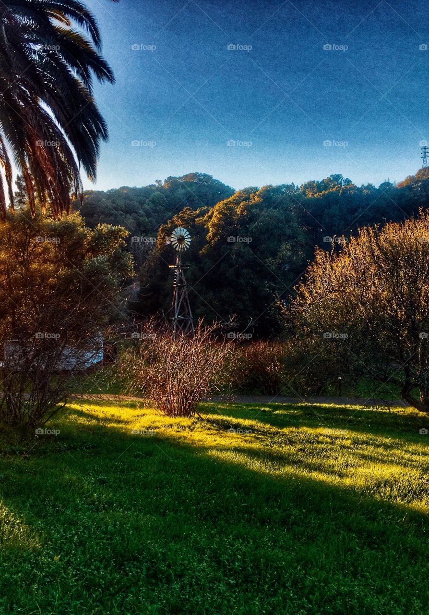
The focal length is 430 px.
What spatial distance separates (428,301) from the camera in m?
12.1

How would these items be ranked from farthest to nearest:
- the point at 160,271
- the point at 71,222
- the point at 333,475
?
the point at 160,271
the point at 71,222
the point at 333,475

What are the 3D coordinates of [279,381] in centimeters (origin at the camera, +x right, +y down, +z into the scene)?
(283, 320, 1864)

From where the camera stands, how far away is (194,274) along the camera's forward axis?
31.1 metres

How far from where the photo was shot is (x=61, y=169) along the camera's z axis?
401 inches

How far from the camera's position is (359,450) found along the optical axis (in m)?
7.91

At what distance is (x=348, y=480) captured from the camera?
18.7 feet

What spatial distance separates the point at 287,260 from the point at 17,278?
19.2 m

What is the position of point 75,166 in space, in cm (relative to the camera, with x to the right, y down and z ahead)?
(-326, -330, 1003)

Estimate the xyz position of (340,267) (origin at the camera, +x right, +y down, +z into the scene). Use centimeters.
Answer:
(423, -133, 1440)

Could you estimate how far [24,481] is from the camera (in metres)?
4.97

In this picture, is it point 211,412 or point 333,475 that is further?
point 211,412

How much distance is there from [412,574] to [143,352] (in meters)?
7.52

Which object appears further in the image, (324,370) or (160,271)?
(160,271)

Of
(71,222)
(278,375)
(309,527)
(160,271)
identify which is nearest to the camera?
(309,527)

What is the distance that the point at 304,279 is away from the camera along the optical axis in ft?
99.7

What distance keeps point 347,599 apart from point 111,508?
2423mm

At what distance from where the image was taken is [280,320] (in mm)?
22234

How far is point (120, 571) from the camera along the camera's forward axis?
355 centimetres

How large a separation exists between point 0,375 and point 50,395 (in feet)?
2.71

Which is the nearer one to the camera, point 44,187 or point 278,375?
point 44,187

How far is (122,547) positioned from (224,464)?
231cm

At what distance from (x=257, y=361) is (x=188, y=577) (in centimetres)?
1550
